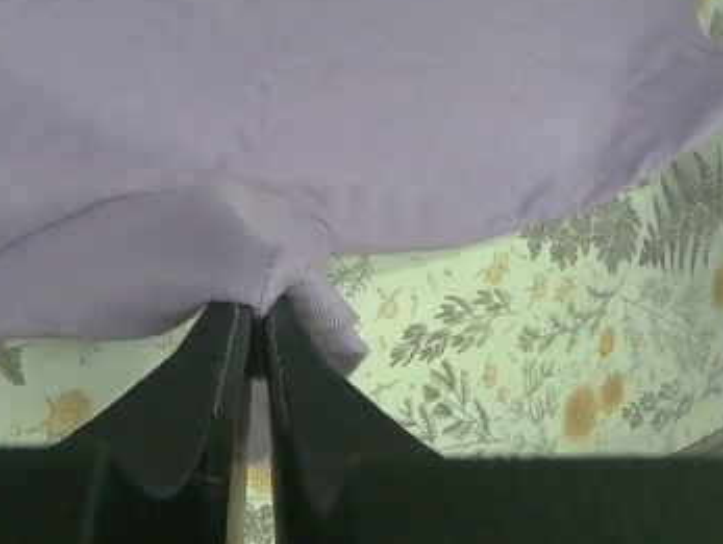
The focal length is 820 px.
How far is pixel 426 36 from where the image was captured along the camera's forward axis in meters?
0.443

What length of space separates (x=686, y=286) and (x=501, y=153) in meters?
0.256

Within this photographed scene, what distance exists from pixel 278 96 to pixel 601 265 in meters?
0.299

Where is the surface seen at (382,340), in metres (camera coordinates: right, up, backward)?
(0.010, -0.036, -0.448)

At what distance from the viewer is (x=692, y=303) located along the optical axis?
68.3 cm

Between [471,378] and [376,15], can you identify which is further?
[471,378]

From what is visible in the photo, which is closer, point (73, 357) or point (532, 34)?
point (73, 357)

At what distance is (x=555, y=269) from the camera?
1.804 ft

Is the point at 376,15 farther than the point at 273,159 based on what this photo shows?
Yes

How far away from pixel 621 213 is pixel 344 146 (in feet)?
0.872

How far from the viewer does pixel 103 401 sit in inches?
13.27

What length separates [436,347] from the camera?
47.9cm

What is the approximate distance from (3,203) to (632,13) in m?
0.452

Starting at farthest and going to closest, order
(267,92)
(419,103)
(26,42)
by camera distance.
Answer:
(419,103)
(267,92)
(26,42)

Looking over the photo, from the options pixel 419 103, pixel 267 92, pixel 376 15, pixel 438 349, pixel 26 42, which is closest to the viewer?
pixel 26 42

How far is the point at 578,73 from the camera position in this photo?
0.544 meters

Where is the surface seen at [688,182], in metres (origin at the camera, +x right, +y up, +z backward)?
(0.250, 0.070, -0.659)

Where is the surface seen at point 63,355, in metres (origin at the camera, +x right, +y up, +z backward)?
(-0.121, -0.034, -0.323)

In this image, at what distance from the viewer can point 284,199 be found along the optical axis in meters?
0.385

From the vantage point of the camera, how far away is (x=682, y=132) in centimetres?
57.7

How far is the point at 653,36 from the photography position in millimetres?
590

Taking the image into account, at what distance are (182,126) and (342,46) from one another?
0.102 m
